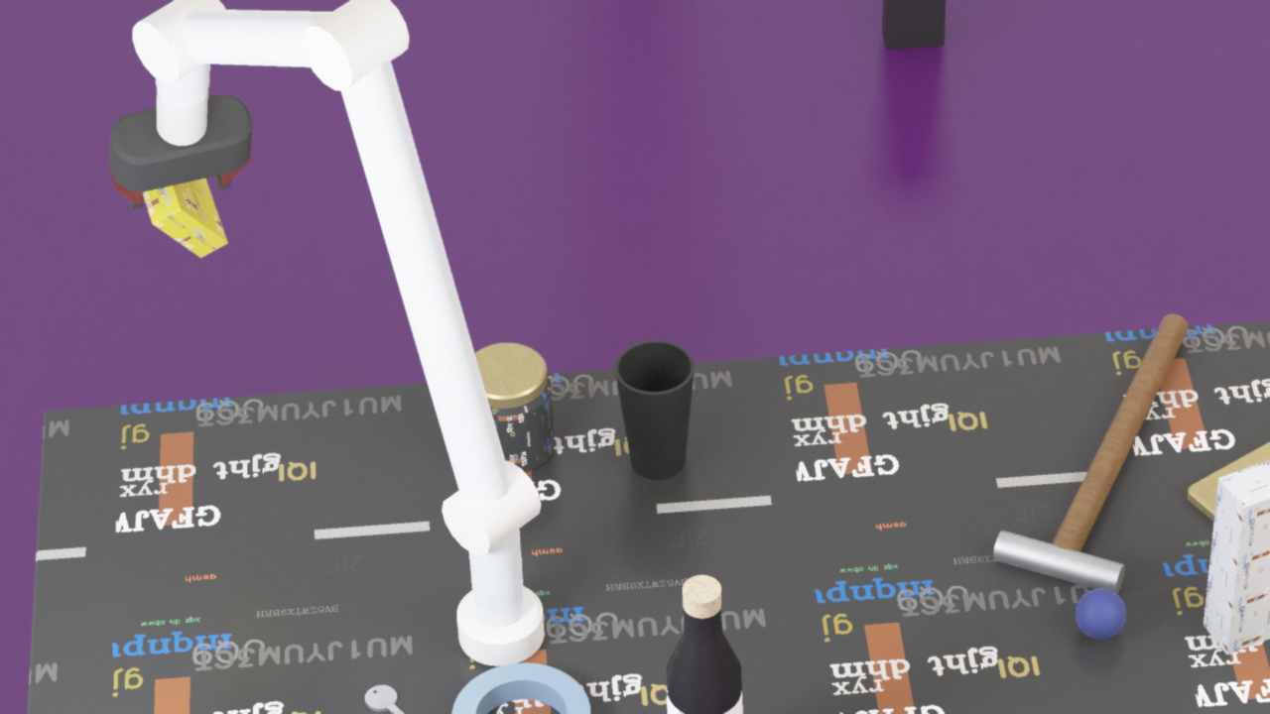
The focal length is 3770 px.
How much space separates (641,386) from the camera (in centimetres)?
334.4

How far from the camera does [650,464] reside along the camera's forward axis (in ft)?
10.96

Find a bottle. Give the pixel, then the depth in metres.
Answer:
[703,656], 2.960 metres

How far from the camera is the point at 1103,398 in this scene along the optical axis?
3.42 m

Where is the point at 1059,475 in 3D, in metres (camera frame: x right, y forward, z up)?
(0.376, 3.343, -0.105)

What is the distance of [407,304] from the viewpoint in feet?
9.83

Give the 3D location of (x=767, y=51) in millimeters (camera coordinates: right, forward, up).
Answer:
(177, 5025, 408)

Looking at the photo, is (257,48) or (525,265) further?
(525,265)

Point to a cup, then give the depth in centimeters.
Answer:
[656,406], 328.1 centimeters

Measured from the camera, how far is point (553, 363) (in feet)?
15.04

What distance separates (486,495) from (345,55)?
426 millimetres

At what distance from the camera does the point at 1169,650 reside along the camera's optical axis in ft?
10.45

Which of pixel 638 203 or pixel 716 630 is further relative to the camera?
pixel 638 203

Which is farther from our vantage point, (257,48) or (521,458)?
(521,458)

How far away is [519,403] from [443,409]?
0.27 m

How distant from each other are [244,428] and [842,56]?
1.77 metres

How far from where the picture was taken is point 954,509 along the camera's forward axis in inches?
130.56

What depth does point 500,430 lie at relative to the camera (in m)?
3.32

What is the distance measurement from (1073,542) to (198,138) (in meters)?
0.82
